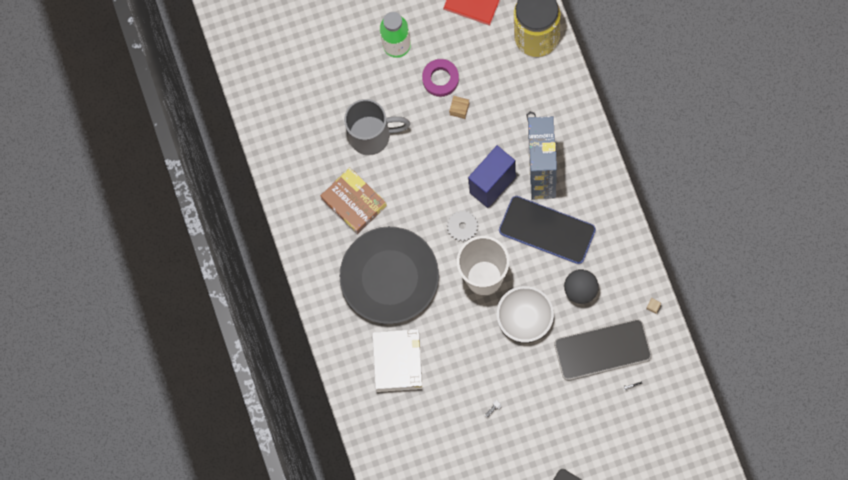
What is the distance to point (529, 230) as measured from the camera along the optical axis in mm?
3678

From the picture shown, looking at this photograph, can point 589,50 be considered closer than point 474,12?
No

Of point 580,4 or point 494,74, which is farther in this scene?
point 580,4

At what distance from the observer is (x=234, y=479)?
14.048ft

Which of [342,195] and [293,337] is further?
[293,337]

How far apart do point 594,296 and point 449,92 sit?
423 millimetres

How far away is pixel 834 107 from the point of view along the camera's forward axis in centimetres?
440.8

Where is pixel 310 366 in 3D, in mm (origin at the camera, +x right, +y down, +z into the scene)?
(-217, 242, 4329)

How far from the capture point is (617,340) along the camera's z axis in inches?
142.74

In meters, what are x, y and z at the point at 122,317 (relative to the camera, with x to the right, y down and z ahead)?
(-0.583, 0.150, 4.371)

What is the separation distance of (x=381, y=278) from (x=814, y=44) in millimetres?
1220

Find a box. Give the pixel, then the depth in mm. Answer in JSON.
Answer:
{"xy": [353, 200], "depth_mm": 3685}

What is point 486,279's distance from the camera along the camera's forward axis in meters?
3.665

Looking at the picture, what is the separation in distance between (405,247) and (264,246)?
0.766 m

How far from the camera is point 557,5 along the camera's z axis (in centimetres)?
363.9

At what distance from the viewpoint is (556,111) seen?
373.4 cm

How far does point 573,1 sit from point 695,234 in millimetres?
531

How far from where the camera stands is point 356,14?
3793 millimetres
